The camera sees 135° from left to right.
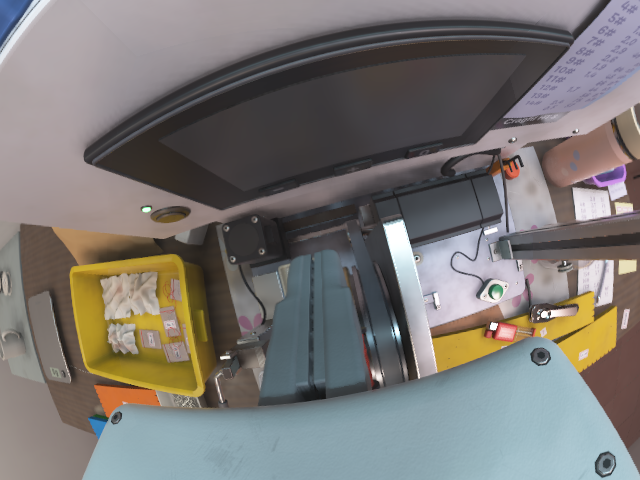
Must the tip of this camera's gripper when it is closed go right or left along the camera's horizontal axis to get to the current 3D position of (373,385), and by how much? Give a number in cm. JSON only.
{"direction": "right", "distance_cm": 2.7}

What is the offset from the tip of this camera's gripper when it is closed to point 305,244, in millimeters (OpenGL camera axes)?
(-17, 2, -181)

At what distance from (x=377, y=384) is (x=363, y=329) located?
0.098 feet

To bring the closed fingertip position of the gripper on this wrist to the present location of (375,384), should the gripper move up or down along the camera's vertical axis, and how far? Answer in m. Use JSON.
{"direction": "down", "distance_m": 0.064}

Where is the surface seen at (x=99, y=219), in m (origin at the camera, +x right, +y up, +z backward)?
(-0.107, 0.010, -0.101)

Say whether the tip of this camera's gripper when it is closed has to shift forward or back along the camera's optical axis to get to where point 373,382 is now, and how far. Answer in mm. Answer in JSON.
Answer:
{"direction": "back", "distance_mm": 26}

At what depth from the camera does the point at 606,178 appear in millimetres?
270

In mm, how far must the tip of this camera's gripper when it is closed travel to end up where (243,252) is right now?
127

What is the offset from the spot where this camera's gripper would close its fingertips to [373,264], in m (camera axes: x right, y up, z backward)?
(0.039, -0.010, -0.042)

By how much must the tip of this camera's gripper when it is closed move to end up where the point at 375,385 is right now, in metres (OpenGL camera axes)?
(0.028, -0.063, 0.029)

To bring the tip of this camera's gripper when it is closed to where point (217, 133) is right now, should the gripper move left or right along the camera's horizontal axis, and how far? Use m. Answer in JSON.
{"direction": "left", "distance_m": 0.026}

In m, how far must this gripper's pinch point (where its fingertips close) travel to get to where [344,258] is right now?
0.177

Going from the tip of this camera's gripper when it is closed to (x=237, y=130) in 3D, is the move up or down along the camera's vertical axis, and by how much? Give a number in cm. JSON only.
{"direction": "up", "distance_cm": 3.6}

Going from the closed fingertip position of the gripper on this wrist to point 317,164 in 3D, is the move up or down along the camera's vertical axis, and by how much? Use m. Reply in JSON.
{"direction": "up", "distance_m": 0.038}

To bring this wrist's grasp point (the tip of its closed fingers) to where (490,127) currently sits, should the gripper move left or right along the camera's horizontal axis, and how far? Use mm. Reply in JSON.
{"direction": "right", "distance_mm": 79}

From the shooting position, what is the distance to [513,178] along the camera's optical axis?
29.7cm

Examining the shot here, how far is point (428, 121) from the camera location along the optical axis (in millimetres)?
86

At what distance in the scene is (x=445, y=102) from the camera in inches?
2.86
